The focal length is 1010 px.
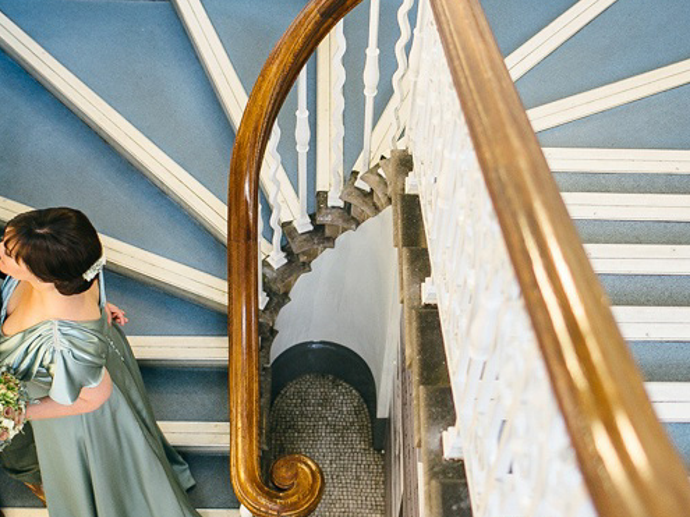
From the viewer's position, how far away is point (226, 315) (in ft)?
12.4

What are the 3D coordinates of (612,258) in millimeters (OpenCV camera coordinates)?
(755, 0, 2828)

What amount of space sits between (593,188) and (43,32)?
2435 mm

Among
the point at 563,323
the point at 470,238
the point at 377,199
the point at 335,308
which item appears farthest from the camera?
the point at 335,308

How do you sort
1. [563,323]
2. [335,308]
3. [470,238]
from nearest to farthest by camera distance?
[563,323] → [470,238] → [335,308]

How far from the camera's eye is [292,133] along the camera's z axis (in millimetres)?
4043

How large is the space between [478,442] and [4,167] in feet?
8.74

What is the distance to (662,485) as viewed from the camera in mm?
1022

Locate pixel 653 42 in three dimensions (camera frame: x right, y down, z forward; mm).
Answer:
(1191, -835, 3863)

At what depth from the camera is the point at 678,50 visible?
151 inches

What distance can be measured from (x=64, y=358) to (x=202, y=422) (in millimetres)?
1037

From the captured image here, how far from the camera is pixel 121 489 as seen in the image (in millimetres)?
3308

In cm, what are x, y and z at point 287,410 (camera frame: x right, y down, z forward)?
(-29, 76, 508)

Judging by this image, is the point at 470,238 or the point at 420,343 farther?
the point at 420,343

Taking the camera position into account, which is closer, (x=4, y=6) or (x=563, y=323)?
(x=563, y=323)

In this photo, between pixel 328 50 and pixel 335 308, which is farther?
pixel 335 308

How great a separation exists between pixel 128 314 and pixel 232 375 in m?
0.84

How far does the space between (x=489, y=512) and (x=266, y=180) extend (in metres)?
1.91

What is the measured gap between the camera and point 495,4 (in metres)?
4.08

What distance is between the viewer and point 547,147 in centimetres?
333

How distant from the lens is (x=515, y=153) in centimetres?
152

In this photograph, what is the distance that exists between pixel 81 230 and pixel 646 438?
1.79 meters

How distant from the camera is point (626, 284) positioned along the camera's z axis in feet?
9.30
